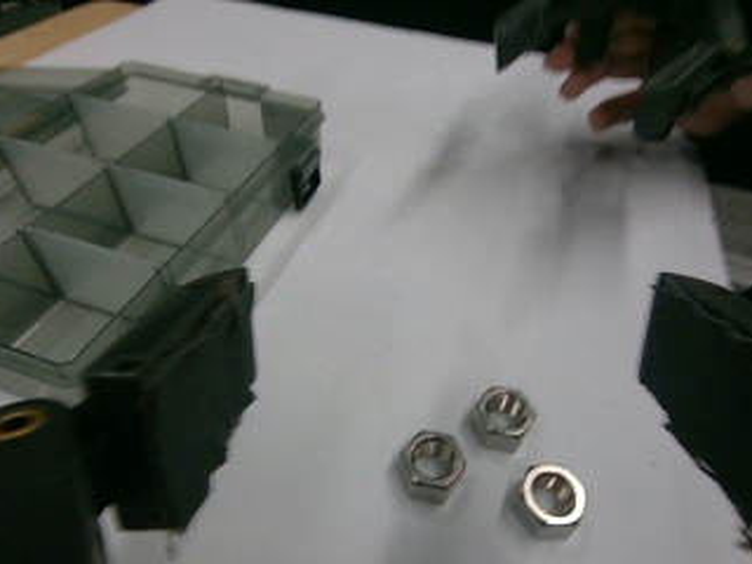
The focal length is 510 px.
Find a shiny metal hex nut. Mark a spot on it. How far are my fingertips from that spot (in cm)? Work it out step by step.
Where the fingertips would meet: pixel (445, 316), depth ~ 11.4 cm
Shiny metal hex nut: pixel (548, 504), depth ~ 17.8 cm
Forward = object depth - fingertip depth = 17.8 - 11.4 = 6.4 cm
Right of the fingertips ~ 4.2 cm
Down from the fingertips ~ 7.0 cm
Total distance = sqrt(forward**2 + right**2 + down**2) = sqrt(6.4**2 + 4.2**2 + 7.0**2) = 10.4 cm
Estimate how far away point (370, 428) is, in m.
0.194
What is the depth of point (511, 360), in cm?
22.1
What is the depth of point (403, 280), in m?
0.251
